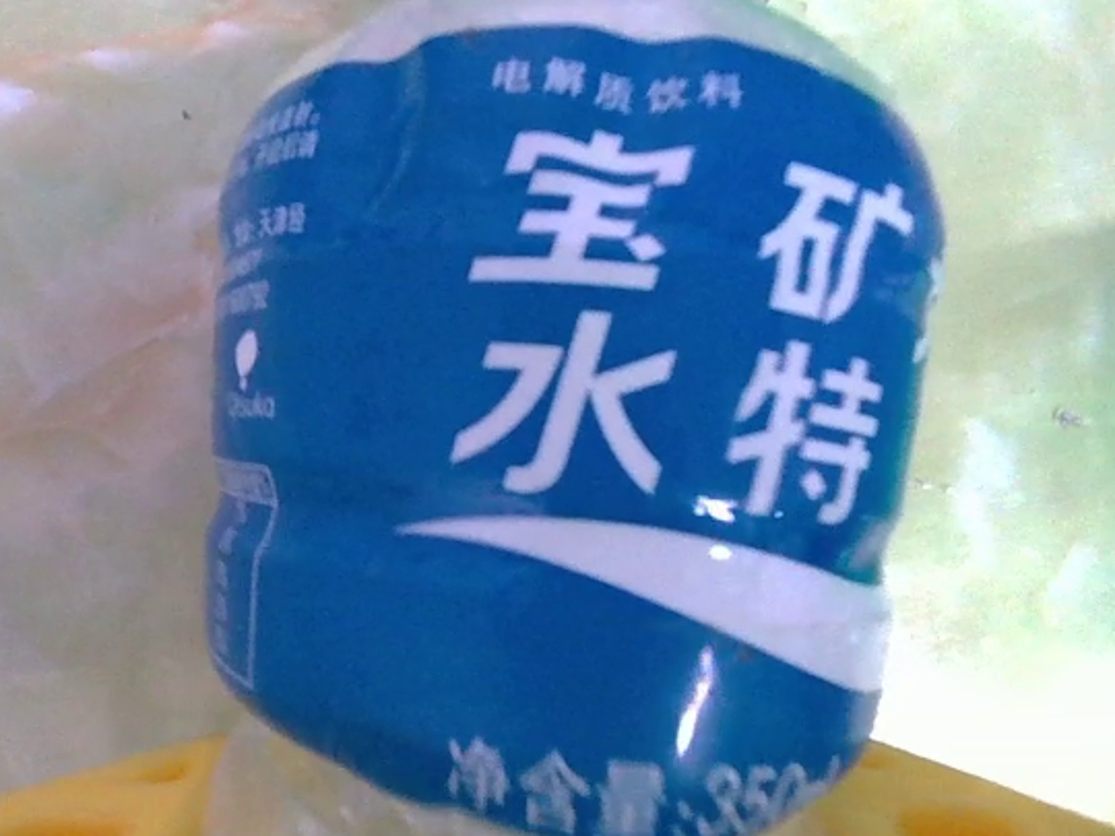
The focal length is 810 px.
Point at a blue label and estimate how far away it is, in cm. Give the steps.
Location: (575, 296)
Edge pixels: (497, 823), (609, 34)
Apparent size = √((609 − 497)² + (823 − 34)²) = 797 px
True size ≈ 6.0 cm
Depth = focal length × true size / apparent size = 810 × 6.0 / 797 = 6.1 cm
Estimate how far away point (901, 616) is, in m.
0.12
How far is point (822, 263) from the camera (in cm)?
6.1
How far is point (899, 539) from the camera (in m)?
0.12
